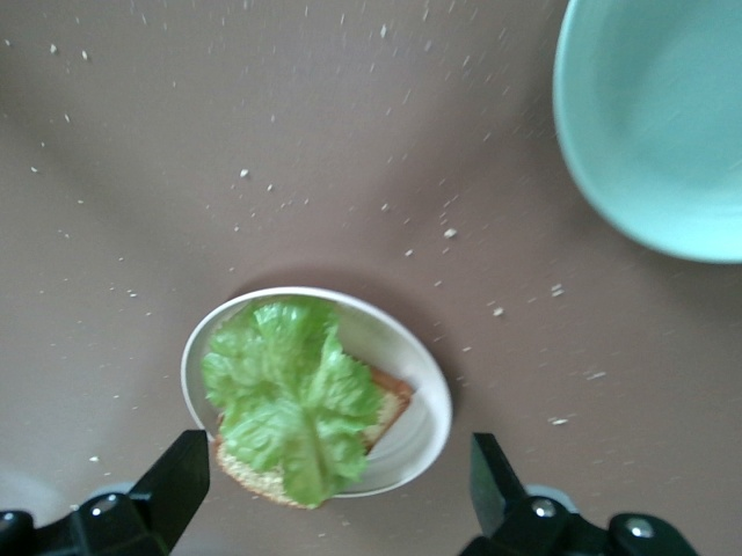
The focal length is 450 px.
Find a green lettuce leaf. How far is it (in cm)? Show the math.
Pixel: (297, 400)
Endpoints: (241, 310), (344, 489)
Size in pixels = sqrt((344 - 241)^2 + (489 - 310)^2) = 207 px
Actual size: about 14.9 cm
Depth = focal length * actual size / size in pixels = 450 * 14.9 / 207 = 32.4 cm
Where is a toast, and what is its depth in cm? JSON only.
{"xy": [267, 483], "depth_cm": 34.2}
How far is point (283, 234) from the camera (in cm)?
29.1
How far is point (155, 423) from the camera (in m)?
0.402
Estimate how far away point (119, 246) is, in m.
0.314
